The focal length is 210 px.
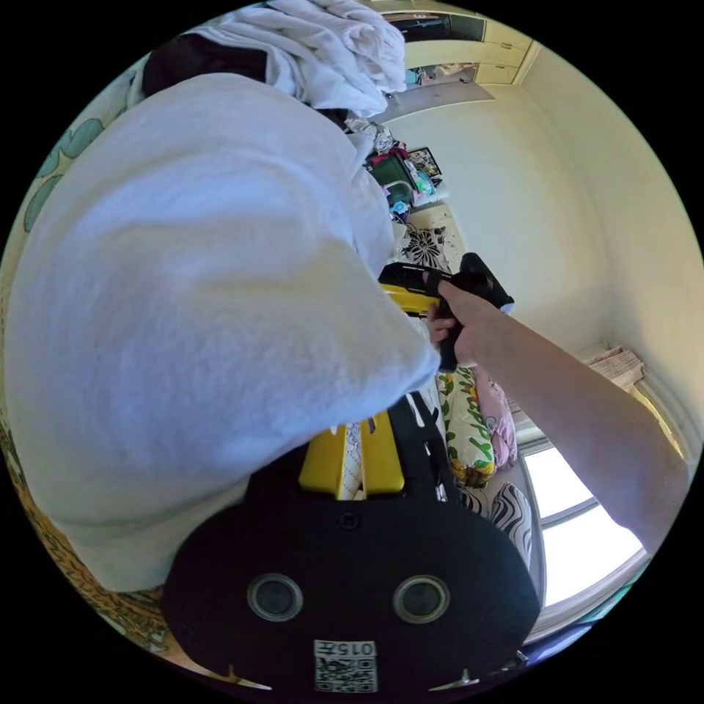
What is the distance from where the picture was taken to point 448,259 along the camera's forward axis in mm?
1619

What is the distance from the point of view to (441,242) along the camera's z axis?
1441 mm

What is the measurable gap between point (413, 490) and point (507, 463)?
67.34 inches

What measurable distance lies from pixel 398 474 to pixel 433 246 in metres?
1.771

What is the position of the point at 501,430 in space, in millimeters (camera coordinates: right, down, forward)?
(942, 452, 1087)

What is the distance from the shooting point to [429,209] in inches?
59.46

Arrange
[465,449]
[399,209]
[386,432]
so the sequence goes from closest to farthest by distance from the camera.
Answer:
1. [386,432]
2. [465,449]
3. [399,209]

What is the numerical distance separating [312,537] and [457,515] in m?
0.041

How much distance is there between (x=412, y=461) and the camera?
0.067 m

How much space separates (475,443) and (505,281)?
1433 millimetres

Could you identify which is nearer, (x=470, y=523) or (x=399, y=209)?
(x=470, y=523)

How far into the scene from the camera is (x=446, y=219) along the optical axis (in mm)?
1509

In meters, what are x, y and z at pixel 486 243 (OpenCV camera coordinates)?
(1.170, -1.052, 1.448)

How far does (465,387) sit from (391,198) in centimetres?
154.9

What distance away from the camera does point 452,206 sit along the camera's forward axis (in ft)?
4.757

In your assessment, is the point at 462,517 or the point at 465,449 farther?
the point at 465,449

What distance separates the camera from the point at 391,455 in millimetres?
70

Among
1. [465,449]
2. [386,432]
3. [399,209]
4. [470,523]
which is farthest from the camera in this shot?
[399,209]

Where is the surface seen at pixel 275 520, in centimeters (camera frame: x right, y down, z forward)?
(-2.3, 4.5, 4.5)

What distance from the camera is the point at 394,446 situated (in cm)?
7.4

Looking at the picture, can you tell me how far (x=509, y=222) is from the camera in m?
1.274

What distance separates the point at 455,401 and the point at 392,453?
4.352 feet
